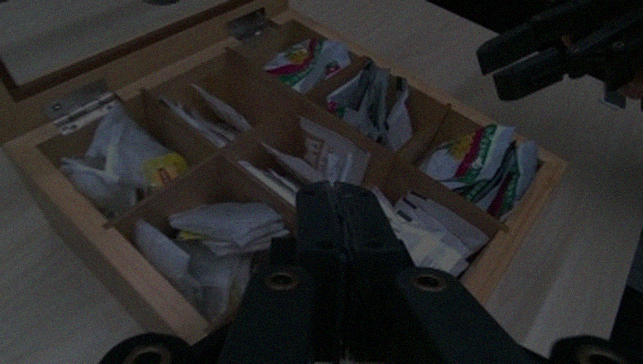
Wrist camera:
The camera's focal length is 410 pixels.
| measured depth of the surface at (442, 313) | 6.4 centimeters. |
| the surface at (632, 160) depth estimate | 39.2 centimeters. |
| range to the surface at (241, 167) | 21.8 centimeters. |
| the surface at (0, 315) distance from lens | 21.7 centimeters. |
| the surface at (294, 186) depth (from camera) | 23.8 centimeters. |
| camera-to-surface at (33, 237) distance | 25.0 centimeters. |
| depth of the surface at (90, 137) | 22.5 centimeters. |
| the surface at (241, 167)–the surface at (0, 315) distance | 16.1 centimeters. |
